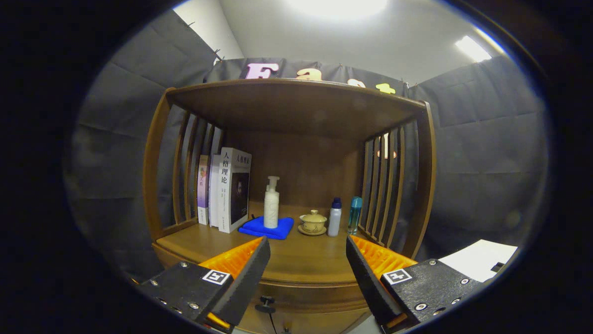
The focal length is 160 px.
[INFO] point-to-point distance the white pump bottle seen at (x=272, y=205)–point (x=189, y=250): 277 mm.
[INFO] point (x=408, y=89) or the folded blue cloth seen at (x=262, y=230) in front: The folded blue cloth seen at (x=262, y=230).
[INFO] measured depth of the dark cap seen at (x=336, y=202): 449 mm.
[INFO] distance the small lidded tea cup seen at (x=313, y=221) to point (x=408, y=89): 1576 mm.
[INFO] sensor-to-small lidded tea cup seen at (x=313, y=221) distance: 429 mm.
